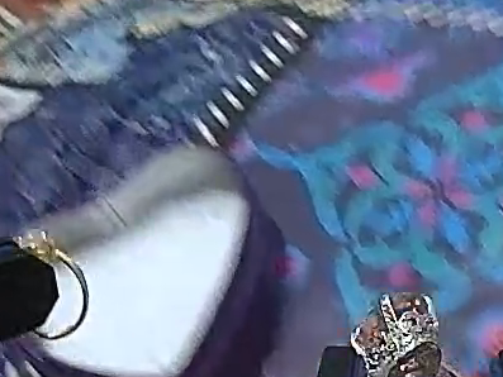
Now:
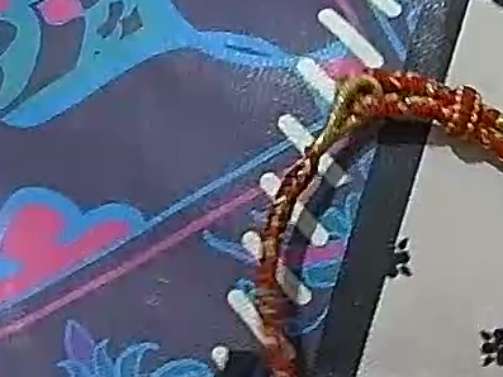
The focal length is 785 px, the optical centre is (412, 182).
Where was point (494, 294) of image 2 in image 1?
out of view
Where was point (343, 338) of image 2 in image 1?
out of view
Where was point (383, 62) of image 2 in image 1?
out of view
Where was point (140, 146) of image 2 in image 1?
out of view
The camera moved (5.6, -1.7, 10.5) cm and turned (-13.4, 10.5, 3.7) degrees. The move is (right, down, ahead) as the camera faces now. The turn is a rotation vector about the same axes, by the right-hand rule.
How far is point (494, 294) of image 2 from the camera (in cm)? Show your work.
Same point in image 1: out of view, so can't triangulate
Depth ≈ 12.0 cm
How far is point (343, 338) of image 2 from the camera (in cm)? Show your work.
Same point in image 1: out of view, so can't triangulate
Depth ≈ 12.1 cm
